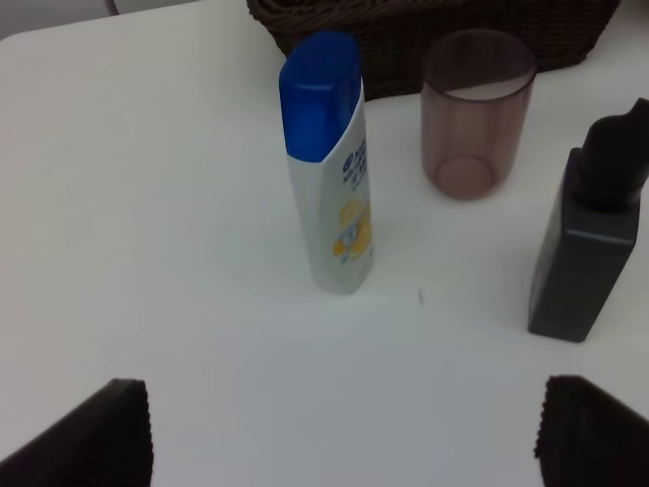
Prompt: Of the shampoo seen at column 330, row 167 and the cup seen at column 475, row 112, which one is farther from the camera? Answer in JSON.
Response: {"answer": "cup"}

Prompt: Has the boxy pump bottle seen at column 594, row 244 got more than 550 millimetres of space between it and the camera? Answer in JSON.
Response: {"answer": false}

Prompt: Could you check if pixel column 276, row 324 is closer to the camera than 700 millimetres? Answer in JSON.
Response: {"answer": true}

Prompt: Is pixel column 171, row 16 out past 800 millimetres from the camera? Answer in JSON.
Response: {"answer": false}

Prompt: What is the distance between the camera and pixel column 529, row 346, in millimetres? Answer in JSON.
Response: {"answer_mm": 381}

Prompt: Which sits further from the lens, pixel column 447, row 293 or pixel column 192, row 50? Answer in JSON.
Response: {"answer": "pixel column 192, row 50"}

Prompt: From this vantage point, how far off is pixel column 241, row 350, in millimetres? Answer in JSON.
Response: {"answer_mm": 396}

Prompt: Looking at this photo, what's the depth of pixel column 161, row 64, in millimetres? Answer in JSON.
Response: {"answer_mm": 568}

